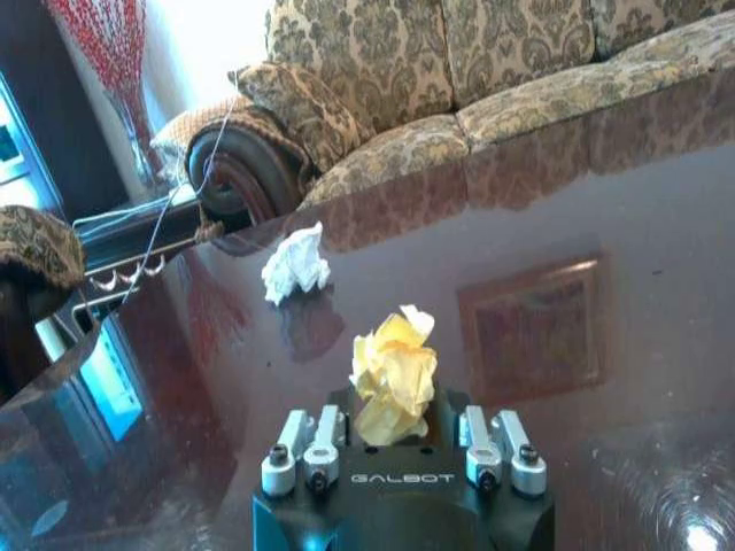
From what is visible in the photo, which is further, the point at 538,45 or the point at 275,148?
the point at 538,45

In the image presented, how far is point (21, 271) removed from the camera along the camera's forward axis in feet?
2.514

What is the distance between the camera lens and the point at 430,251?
40.5 cm

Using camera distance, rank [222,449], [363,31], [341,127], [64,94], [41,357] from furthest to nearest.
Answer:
[64,94]
[363,31]
[341,127]
[41,357]
[222,449]

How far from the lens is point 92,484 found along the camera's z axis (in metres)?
0.259

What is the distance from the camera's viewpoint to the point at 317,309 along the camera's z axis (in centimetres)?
37.4

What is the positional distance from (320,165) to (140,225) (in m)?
0.663

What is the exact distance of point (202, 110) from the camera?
5.212ft

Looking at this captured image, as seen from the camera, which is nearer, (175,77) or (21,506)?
(21,506)

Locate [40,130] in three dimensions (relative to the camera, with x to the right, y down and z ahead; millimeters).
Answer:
(-1549, -524, 1729)

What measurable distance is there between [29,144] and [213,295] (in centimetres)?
187.7

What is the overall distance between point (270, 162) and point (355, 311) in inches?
33.78

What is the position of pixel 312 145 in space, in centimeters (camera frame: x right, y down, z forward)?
(-18.7, -31.8, 117.1)

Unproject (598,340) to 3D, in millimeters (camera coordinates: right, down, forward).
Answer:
(140, 28, 231)

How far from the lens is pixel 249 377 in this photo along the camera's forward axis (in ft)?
1.024

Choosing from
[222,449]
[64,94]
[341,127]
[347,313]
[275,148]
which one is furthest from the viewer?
[64,94]

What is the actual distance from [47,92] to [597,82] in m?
2.315

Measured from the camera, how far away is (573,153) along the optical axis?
52.8 cm

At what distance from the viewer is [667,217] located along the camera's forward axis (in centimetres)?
32.5

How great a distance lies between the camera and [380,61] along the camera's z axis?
147.4 cm

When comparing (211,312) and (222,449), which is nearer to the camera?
(222,449)

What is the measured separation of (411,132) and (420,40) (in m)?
0.407

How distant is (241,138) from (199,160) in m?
0.147
